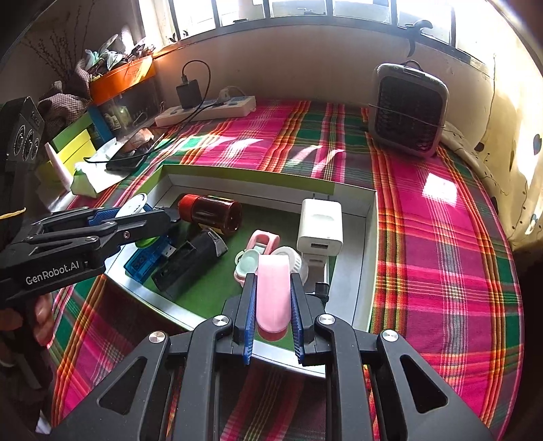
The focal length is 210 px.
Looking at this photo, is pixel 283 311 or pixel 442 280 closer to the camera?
pixel 283 311

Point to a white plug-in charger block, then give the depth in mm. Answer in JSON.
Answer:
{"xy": [319, 225], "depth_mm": 148}

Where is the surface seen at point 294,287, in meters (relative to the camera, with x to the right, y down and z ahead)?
(0.012, 0.030, 0.103)

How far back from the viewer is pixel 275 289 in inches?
4.06

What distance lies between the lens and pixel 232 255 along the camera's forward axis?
0.585ft

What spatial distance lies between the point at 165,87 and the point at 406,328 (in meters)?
0.786

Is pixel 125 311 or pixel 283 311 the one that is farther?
pixel 125 311

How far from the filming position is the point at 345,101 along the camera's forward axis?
1.297ft

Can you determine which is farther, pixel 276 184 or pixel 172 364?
pixel 276 184

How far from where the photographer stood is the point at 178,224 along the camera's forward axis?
0.202 meters

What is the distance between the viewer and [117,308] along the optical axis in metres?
0.152

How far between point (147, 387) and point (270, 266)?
0.086m

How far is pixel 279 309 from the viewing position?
9.7cm

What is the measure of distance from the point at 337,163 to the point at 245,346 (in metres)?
0.240

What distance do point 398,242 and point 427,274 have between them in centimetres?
4.2

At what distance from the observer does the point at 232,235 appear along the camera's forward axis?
0.629ft

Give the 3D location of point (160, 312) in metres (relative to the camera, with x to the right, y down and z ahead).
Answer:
(-0.071, 0.055, 0.114)

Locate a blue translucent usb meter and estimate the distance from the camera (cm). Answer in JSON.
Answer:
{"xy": [144, 261], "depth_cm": 16.7}

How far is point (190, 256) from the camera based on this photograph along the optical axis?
155mm

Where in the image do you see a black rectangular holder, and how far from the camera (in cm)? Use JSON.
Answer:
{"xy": [190, 263], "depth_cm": 15.3}
